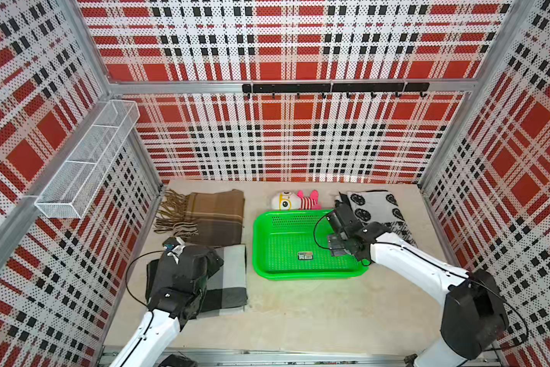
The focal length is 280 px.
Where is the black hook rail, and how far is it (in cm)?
(321, 88), 90.3 cm
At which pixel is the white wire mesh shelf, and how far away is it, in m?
(62, 196), 0.690 m
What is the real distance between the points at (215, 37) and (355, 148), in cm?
65.3
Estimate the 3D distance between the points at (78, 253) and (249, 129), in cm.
68.4
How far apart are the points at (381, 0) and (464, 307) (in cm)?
78.0
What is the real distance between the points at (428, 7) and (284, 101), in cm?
47.4
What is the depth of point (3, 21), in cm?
58.3
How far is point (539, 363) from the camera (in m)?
0.73
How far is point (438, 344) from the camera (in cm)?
54.8
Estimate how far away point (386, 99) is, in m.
0.98
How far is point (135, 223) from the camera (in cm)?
111.8
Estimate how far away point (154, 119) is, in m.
1.03
